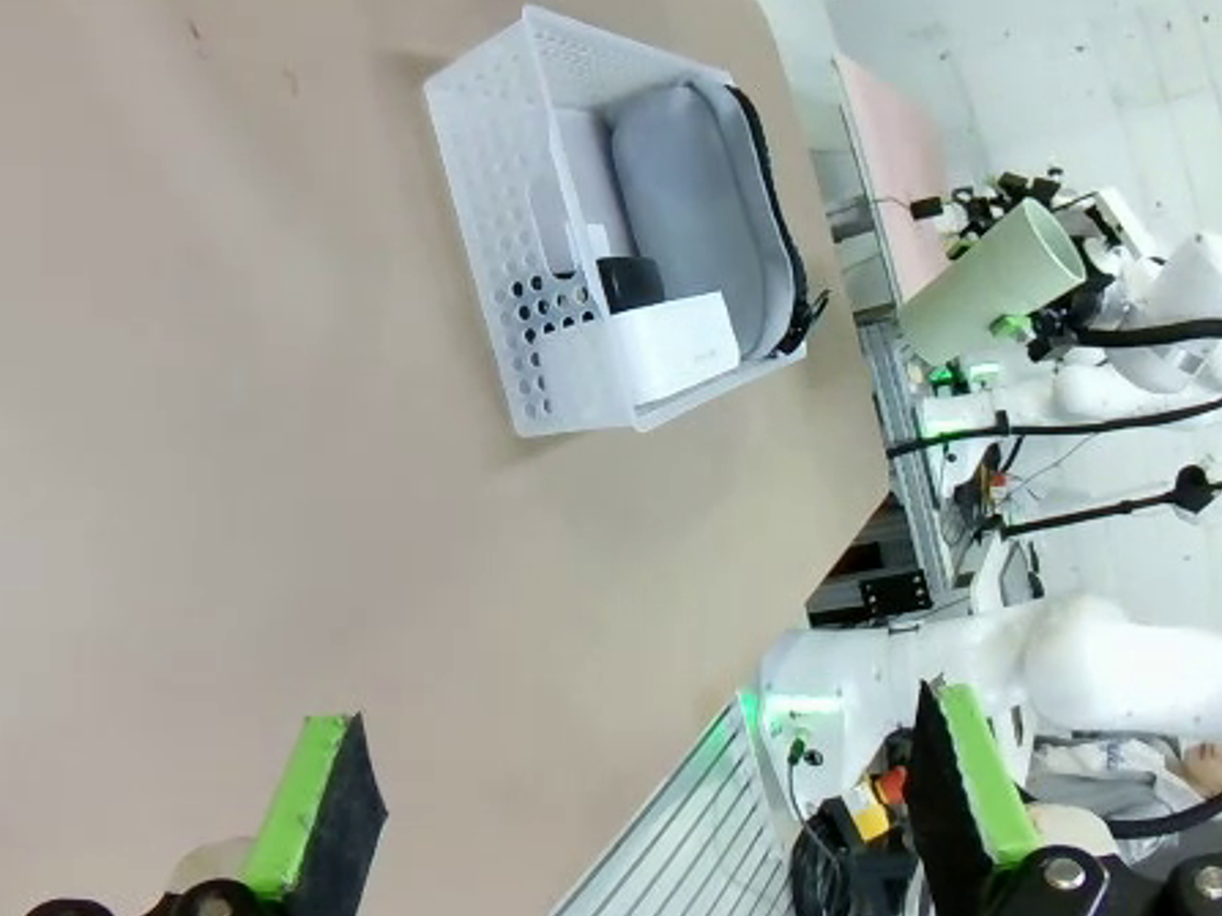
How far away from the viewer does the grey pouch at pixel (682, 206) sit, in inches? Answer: approx. 24.9 in
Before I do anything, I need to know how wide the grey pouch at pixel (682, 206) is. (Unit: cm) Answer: approx. 9.8 cm
